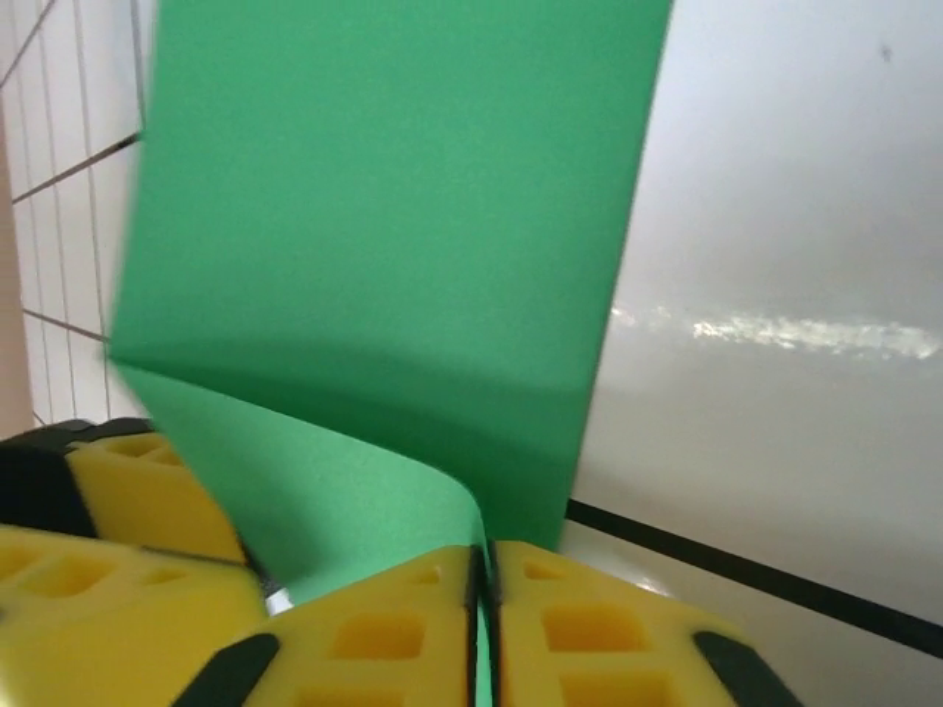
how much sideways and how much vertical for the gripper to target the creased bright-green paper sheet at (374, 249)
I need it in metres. left: 0.024 m, up: 0.037 m
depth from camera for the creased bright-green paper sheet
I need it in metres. 0.129 m
